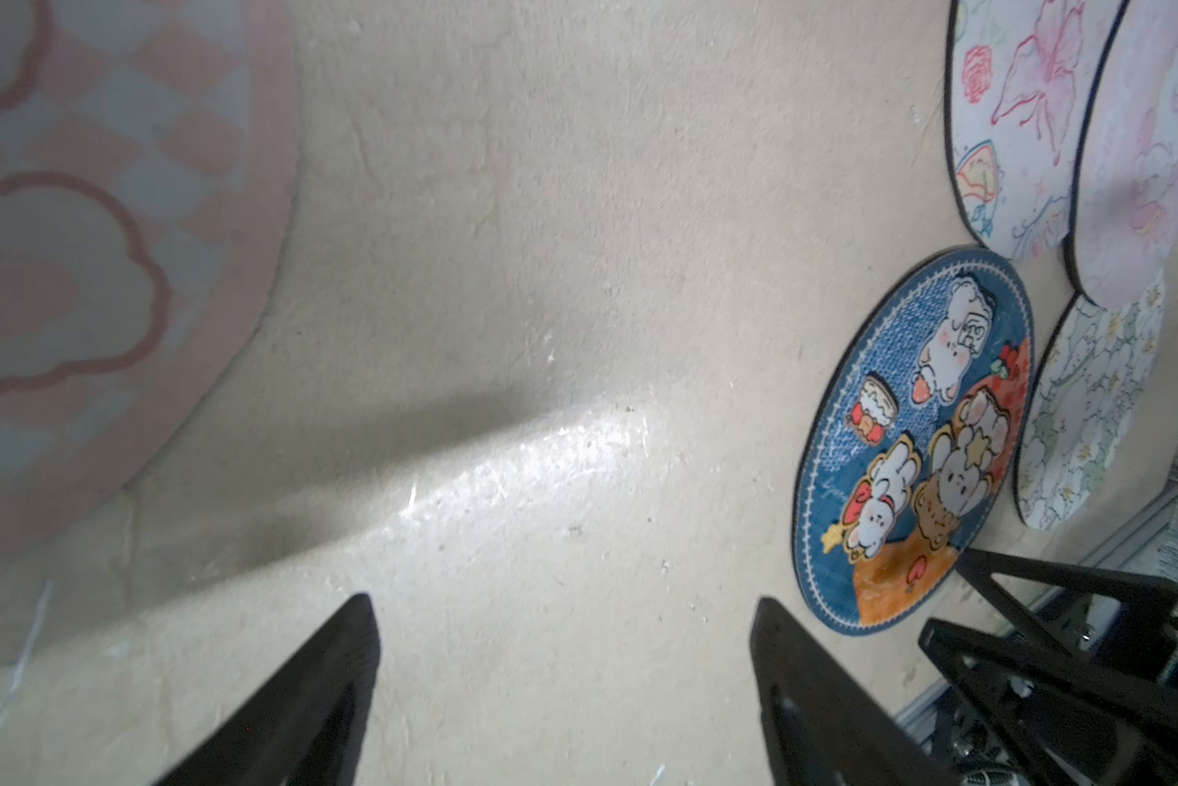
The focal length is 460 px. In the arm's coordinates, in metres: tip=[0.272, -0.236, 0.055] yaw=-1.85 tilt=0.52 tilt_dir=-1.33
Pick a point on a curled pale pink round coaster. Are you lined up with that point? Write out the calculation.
Curled pale pink round coaster: at (116, 90)
Where the gripper would land: (519, 522)
Offset right in the image ≈ -0.068 m
Offset up in the image ≈ 0.095 m
Image right, in the arm's axes = (cos(yaw), sin(yaw)) = (cos(-1.85), sin(-1.85)) = (-0.276, -0.961)
Image up, in the arm's axes = (-sin(yaw), cos(yaw)) = (0.961, -0.276)
Move = offset right × image right + offset up × image up = -0.068 × (-0.276, -0.961) + 0.095 × (0.961, -0.276) = (0.110, 0.039) m
Goal = tip + move = (0.272, -0.236) + (0.110, 0.039) = (0.382, -0.197) m
Length of the move = √(0.110² + 0.039²) = 0.117 m
Lined up (within 0.02 m)? 0.117 ≥ 0.02, so no
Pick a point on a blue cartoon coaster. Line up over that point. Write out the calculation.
Blue cartoon coaster: at (917, 424)
Where the gripper would land: (519, 522)
Offset right in the image ≈ 0.189 m
Offset up in the image ≈ -0.003 m
Image right, in the arm's axes = (cos(yaw), sin(yaw)) = (cos(-1.85), sin(-1.85)) = (-0.276, -0.961)
Image up, in the arm's axes = (-sin(yaw), cos(yaw)) = (0.961, -0.276)
Move = offset right × image right + offset up × image up = 0.189 × (-0.276, -0.961) + (-0.003) × (0.961, -0.276) = (-0.055, -0.181) m
Goal = tip + move = (0.272, -0.236) + (-0.055, -0.181) = (0.217, -0.417) m
Length of the move = √((-0.055)² + (-0.181)²) = 0.189 m
Lined up before the move (within 0.02 m)? 0.189 ≥ 0.02, so no
